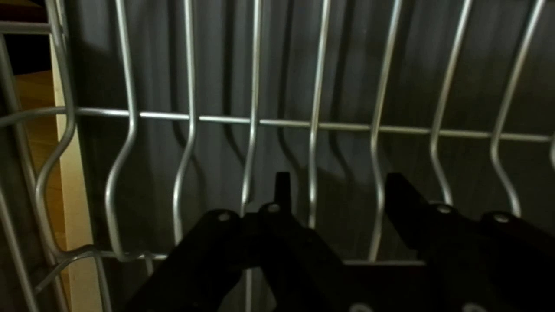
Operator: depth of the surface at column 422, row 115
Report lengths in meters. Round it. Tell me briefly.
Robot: The surface at column 422, row 115 sits about 0.17 meters away.
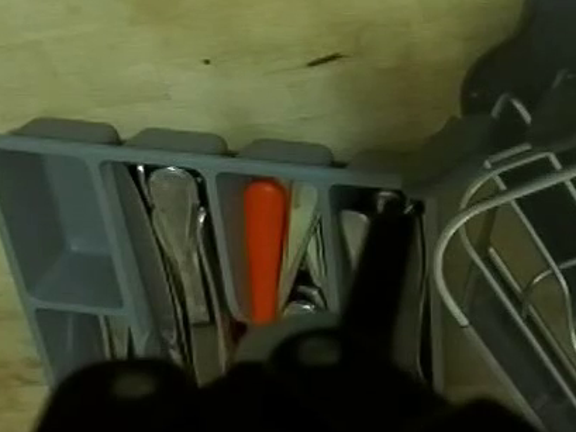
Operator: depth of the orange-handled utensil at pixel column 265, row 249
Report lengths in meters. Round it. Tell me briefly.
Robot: The orange-handled utensil at pixel column 265, row 249 sits about 0.61 meters away.
